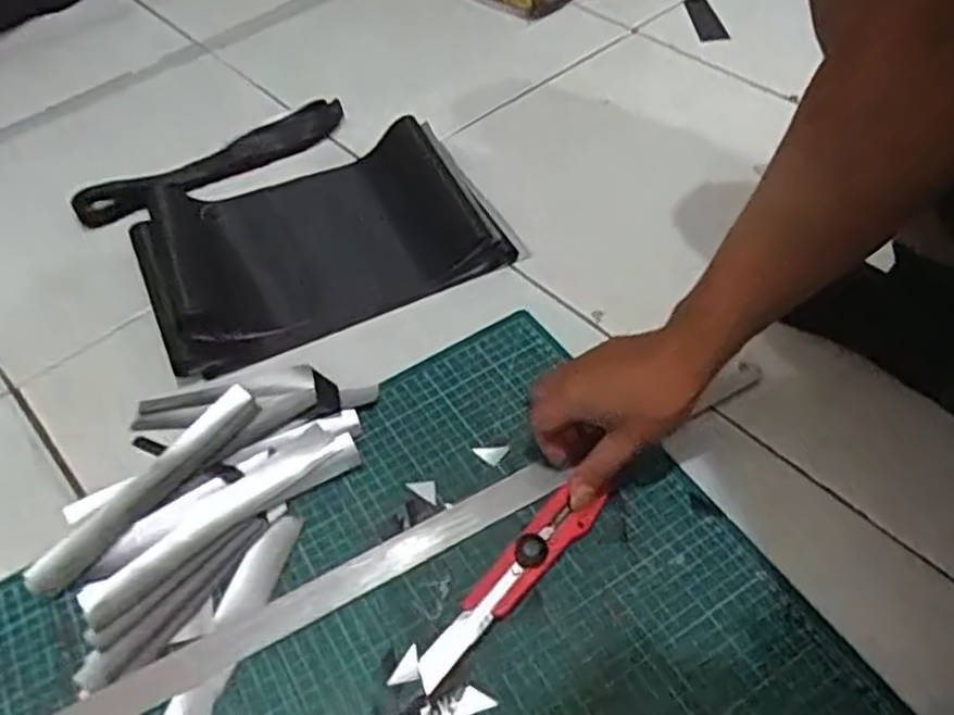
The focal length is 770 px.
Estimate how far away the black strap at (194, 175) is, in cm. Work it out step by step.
Edges: (75, 215), (343, 113)
Physical span parallel to the image plane: about 30.7 cm
Apparent span = sqrt((343 - 75)^2 + (215 - 113)^2) = 287 px
Depth = focal length * physical span / apparent span = 770 * 30.7 / 287 = 82.4 cm
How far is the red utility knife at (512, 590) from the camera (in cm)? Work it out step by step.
Edges: (605, 493), (421, 685)
Physical span parallel to the image plane: about 17.5 cm
Apparent span = sqrt((605 - 421)^2 + (685 - 493)^2) = 266 px
Depth = focal length * physical span / apparent span = 770 * 17.5 / 266 = 50.7 cm
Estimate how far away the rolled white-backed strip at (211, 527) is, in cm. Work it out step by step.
Edges: (85, 614), (348, 434)
Physical span parallel to the image plane: about 22.8 cm
Apparent span = sqrt((348 - 85)^2 + (614 - 434)^2) = 319 px
Depth = focal length * physical span / apparent span = 770 * 22.8 / 319 = 55.0 cm
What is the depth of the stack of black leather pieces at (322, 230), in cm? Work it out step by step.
Edges: (148, 296), (474, 193)
Physical span parallel to the image plane: about 32.8 cm
Apparent span = sqrt((474 - 148)^2 + (296 - 193)^2) = 342 px
Depth = focal length * physical span / apparent span = 770 * 32.8 / 342 = 73.8 cm
